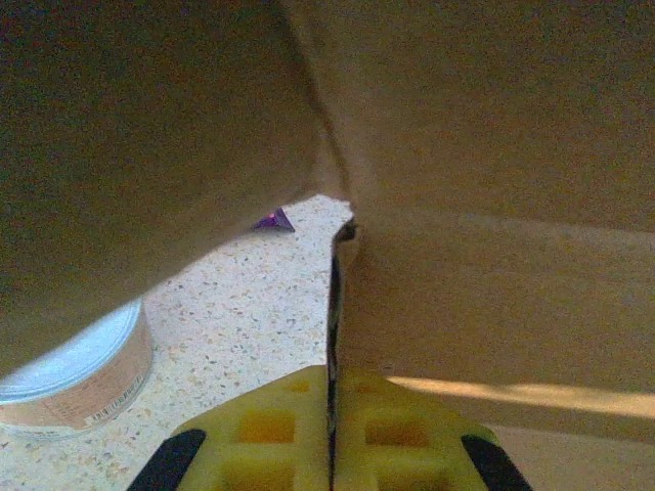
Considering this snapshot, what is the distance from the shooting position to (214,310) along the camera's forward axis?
0.238m

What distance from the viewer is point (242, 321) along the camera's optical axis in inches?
9.39

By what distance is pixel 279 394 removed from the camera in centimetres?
7.6

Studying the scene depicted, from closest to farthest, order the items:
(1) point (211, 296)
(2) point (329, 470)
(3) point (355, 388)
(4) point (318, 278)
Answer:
1. (2) point (329, 470)
2. (3) point (355, 388)
3. (1) point (211, 296)
4. (4) point (318, 278)

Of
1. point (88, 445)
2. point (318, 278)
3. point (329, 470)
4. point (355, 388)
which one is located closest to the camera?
point (329, 470)

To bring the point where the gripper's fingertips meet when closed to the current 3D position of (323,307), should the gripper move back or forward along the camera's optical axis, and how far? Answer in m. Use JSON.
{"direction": "forward", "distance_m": 0.166}

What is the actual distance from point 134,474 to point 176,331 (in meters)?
0.071

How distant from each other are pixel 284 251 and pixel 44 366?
15.9 cm

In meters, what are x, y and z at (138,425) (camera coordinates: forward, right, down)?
(0.192, -0.092, 0.088)

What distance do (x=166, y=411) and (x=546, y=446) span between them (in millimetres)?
186

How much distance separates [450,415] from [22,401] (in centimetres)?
14.5

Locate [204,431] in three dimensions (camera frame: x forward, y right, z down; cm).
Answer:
(6.3, -2.0, 3.0)

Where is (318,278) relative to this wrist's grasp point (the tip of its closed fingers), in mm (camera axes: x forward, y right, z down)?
(178, -7, -11)

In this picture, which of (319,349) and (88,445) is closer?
(88,445)

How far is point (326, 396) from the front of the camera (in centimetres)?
7.3

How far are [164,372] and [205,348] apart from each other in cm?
2.4

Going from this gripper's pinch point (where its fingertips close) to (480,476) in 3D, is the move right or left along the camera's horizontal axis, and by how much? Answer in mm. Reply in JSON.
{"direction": "right", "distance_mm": 19}

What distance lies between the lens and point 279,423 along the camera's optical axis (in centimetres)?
7.1

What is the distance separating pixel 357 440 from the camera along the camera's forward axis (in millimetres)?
61

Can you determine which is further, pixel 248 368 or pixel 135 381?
pixel 248 368

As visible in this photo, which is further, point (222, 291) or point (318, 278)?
point (318, 278)

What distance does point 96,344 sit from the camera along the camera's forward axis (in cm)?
15.2

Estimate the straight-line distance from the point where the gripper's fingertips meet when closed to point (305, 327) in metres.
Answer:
0.155

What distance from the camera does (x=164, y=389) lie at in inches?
8.06

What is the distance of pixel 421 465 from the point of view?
5.7cm

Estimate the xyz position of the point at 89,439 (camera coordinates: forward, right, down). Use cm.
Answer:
(18.3, -11.1, 9.0)
